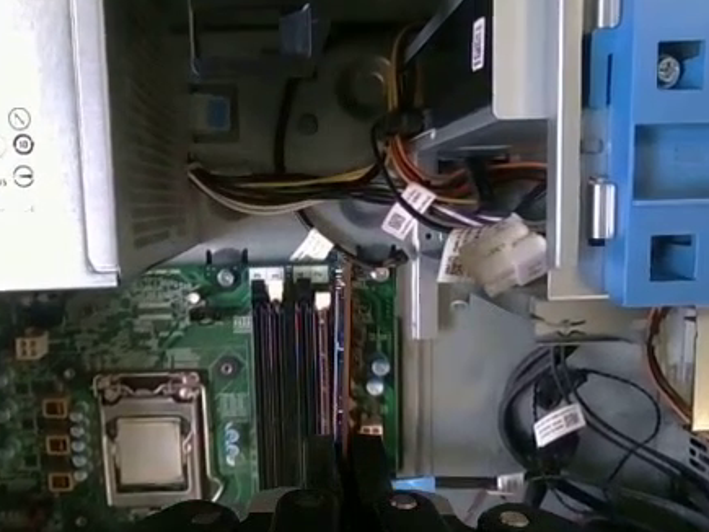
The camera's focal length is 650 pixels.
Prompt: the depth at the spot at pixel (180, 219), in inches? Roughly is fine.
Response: Maybe 10 inches.

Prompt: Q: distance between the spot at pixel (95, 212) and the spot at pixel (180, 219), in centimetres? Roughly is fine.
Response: About 10 centimetres apart.

